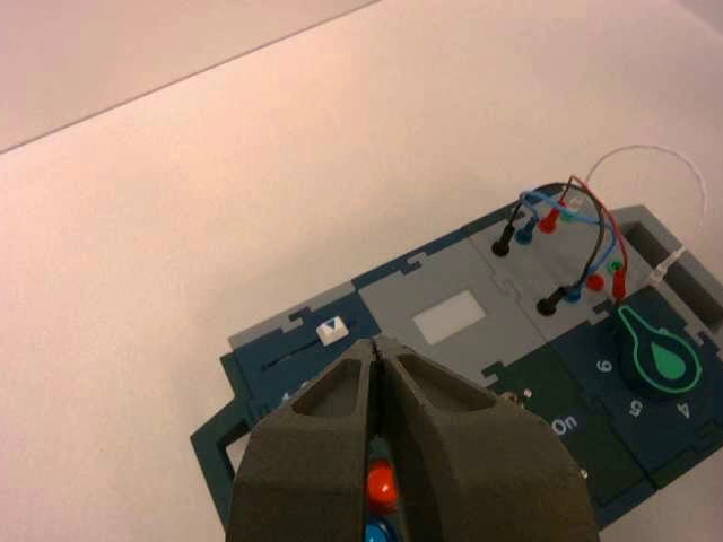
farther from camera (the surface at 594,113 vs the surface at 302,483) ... the surface at 594,113
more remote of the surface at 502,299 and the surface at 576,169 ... the surface at 576,169
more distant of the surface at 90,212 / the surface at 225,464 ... the surface at 90,212
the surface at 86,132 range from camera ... 21.1 inches
